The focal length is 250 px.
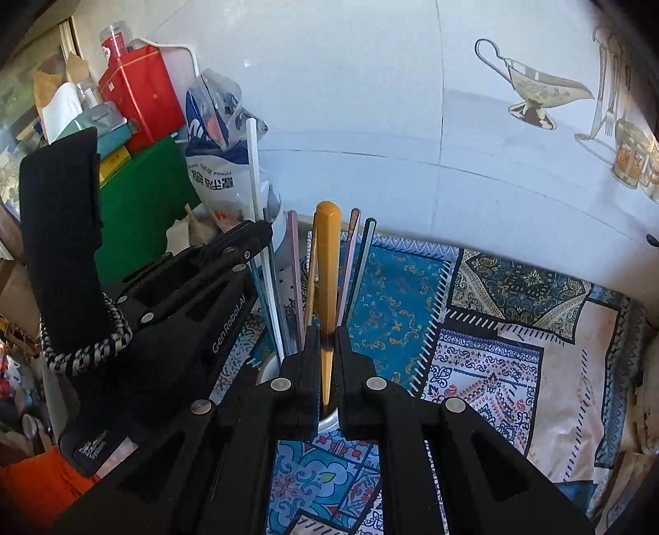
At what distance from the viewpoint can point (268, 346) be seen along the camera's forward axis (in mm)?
338

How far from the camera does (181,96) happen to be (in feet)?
1.03

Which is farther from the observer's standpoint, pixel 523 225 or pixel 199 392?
pixel 523 225

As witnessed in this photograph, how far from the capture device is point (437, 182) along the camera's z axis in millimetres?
271

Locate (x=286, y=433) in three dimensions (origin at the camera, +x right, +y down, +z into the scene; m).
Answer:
(-0.011, 0.049, 0.065)

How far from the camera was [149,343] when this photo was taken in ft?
0.24

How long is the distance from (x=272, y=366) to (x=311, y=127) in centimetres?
28.6

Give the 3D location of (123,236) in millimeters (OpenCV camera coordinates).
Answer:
(-315, -57, 310)

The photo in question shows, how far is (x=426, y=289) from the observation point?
34.9 centimetres

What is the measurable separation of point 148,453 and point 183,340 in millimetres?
44

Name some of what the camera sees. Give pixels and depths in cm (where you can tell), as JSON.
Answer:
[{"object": "cup", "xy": [330, 424]}, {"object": "white chopstick", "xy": [254, 177]}, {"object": "thick amber chopstick", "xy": [328, 264]}, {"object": "patterned cloth", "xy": [494, 350], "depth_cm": 26.7}]

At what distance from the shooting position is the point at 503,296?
0.31m

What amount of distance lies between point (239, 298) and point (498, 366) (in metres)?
0.32

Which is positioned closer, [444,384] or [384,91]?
[384,91]

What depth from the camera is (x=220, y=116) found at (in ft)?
0.67

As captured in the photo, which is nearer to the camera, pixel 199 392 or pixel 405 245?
pixel 199 392

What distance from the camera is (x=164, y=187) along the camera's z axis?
35.3 cm

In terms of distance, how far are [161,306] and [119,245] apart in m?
0.33
